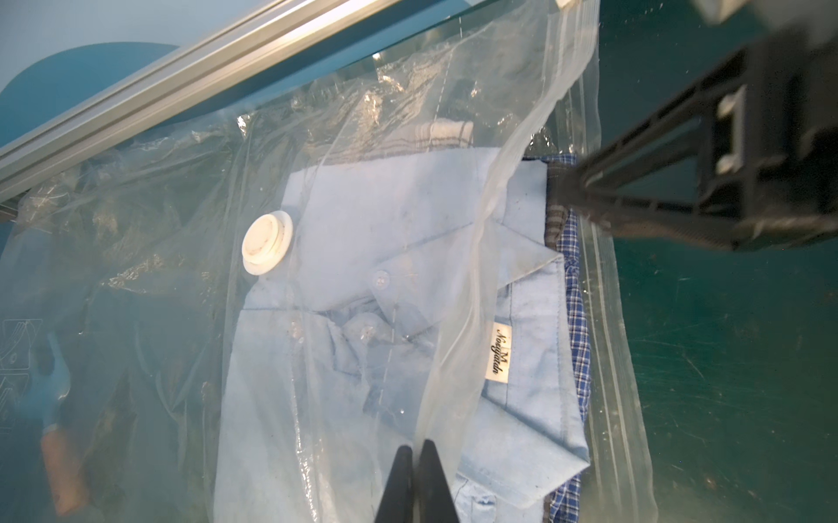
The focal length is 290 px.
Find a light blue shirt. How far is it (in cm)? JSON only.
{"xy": [407, 225], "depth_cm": 20.3}
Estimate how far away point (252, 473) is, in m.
0.197
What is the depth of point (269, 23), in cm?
25.4
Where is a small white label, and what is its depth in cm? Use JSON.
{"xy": [499, 353], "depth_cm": 17.3}
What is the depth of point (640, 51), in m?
0.251
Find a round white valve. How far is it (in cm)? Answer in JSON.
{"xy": [267, 245], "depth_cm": 23.0}
